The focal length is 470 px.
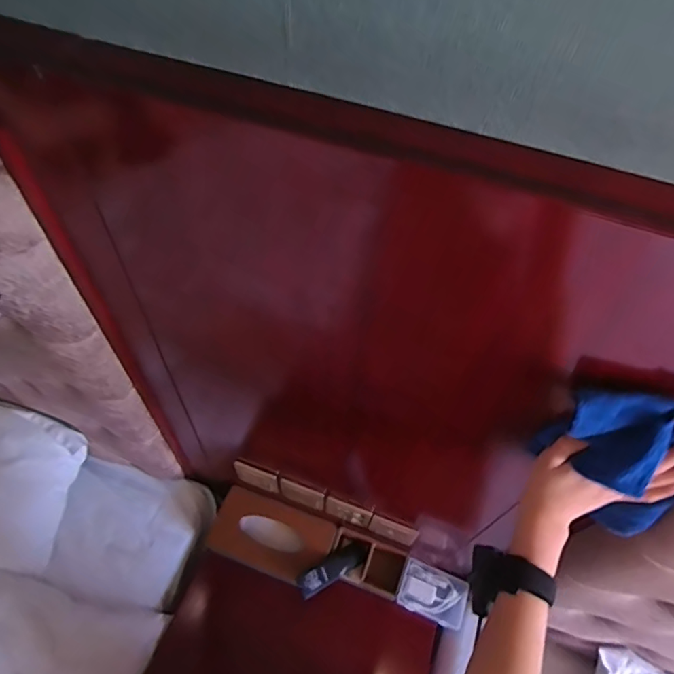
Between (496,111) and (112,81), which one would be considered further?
(112,81)

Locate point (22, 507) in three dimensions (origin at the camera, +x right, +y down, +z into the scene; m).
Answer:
(-0.658, 0.357, 0.987)

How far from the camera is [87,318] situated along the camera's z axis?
0.600 metres

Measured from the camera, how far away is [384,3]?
0.938ft

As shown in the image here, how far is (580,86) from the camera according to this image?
0.287 metres

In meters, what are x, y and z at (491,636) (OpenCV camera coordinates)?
(0.141, 0.273, 0.431)

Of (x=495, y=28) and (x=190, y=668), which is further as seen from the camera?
(x=190, y=668)

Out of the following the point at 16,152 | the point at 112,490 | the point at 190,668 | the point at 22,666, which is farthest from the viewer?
the point at 190,668

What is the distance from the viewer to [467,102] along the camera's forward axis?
1.035 ft

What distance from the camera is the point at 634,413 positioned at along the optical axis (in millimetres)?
375

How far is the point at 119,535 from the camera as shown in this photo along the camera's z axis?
102.1cm

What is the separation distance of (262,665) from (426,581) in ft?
2.001

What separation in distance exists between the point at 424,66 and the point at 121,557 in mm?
1075

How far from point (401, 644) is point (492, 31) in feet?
4.627

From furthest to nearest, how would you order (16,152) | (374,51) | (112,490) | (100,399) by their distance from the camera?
(112,490) → (100,399) → (16,152) → (374,51)

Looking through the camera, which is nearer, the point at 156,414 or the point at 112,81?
the point at 112,81

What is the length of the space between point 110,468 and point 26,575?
0.261m

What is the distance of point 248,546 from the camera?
981 mm

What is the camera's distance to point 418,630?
1.273 m

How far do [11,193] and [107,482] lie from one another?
80.7 centimetres

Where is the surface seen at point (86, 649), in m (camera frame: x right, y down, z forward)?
(-0.473, 0.589, 0.892)

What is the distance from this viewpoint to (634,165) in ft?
0.999

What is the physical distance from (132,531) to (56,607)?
0.184 metres
